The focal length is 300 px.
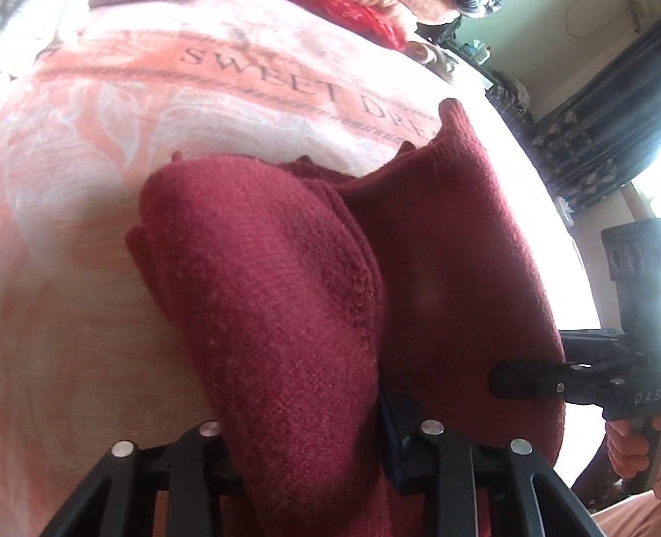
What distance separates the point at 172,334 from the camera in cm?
13.9

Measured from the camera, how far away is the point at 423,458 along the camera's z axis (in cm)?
6.7

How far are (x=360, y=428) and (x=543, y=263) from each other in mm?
495

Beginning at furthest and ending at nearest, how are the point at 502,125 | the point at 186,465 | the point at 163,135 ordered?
the point at 502,125 > the point at 163,135 > the point at 186,465

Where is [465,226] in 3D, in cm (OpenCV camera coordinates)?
(6.6, -2.1, 13.8)

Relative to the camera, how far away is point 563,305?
16.43 inches

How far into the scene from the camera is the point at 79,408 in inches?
3.85

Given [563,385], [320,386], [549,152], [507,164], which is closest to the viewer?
[320,386]

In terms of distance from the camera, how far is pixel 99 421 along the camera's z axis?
0.10 m

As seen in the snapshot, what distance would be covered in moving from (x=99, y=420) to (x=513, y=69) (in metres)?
2.68

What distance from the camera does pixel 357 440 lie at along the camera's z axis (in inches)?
3.26

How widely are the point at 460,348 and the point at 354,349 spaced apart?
7.5 centimetres

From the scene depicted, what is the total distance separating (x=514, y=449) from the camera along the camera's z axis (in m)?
0.06

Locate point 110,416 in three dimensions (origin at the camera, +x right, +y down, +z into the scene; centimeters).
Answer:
(-10.7, 7.0, 10.5)

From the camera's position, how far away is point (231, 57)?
0.27m

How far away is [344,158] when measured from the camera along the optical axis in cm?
26.4

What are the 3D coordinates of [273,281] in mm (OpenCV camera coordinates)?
(-17, 4, 88)

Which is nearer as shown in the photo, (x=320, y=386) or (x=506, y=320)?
(x=320, y=386)

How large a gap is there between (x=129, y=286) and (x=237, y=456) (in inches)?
4.61

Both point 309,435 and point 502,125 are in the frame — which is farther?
point 502,125

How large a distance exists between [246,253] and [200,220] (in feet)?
0.06

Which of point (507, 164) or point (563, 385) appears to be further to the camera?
point (507, 164)

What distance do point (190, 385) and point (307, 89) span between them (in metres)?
0.31
